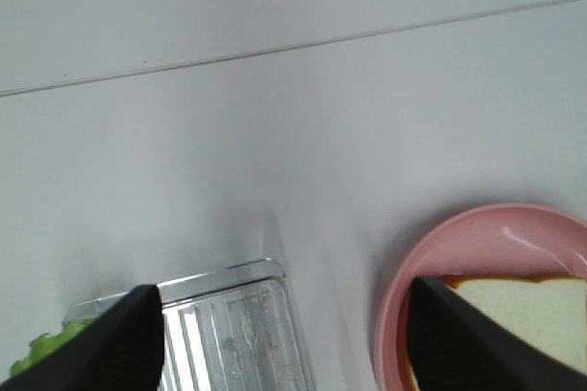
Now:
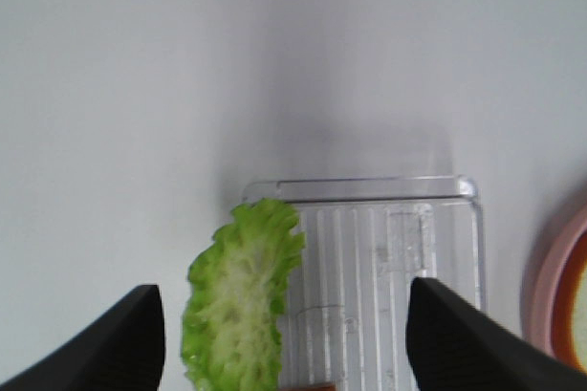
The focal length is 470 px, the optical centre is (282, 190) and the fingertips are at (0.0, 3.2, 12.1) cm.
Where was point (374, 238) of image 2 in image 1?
[218, 331]
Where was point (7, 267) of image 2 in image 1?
out of view
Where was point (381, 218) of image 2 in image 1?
[222, 309]
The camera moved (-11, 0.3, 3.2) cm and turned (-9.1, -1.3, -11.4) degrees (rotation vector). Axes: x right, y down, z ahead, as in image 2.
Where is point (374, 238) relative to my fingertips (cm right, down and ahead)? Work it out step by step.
Match in image 1: (218, 331)
Lens distortion: small
Without the rotation = (218, 331) rotated by (9.1, 1.3, 11.4) degrees = (212, 239)
Parallax in x = 212 − 374 = -162 px
Pixels from centre = 212 − 282 = -70 px
Depth = (focal length × move right − pixels from centre × move ahead) / parallax = (470 × (-11) − (-70) × 3.2) / (-162) = (-5170 − (-224)) / (-162) = -4946 / (-162) = 30.5 cm
Right of the camera = (x − centre x) × depth / focal length = (374 − 282) × 30.5 / 470 = 6.0 cm
Down from the camera = (y − centre y) × depth / focal length = (238 − 190) × 30.5 / 470 = 3.1 cm
Offset = (right, down, depth) − fingertips = (6.0, 3.1, 30.5) − (0.0, 3.2, 12.1) = (6.0, -0.1, 18.4) cm
Between the fingers? no
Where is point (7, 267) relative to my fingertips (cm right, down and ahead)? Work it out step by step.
Match in image 1: out of view, so can't triangulate
Depth by eye ≈ 28.7 cm
Right of the camera ≈ -16.6 cm
Down from the camera ≈ 4.6 cm
Offset = (right, down, depth) − fingertips = (-16.6, 4.6, 28.7) − (0.0, 3.2, 12.1) = (-16.6, 1.4, 16.6) cm
Between the fingers? no
